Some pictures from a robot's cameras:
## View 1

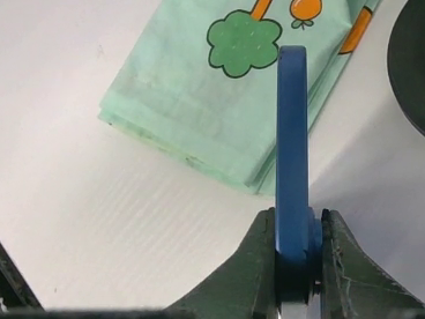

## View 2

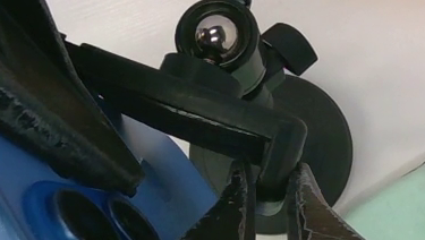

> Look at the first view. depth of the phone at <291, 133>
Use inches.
4.7 inches
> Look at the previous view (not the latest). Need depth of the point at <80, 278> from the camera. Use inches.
13.0 inches
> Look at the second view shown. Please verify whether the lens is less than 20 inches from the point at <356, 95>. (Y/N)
Y
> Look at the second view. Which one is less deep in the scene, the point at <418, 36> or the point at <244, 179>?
the point at <244, 179>
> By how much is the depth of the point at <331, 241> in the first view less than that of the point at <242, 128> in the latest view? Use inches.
0.8 inches
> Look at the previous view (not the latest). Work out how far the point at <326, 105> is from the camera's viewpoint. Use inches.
10.8 inches
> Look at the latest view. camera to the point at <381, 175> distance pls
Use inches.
12.9 inches
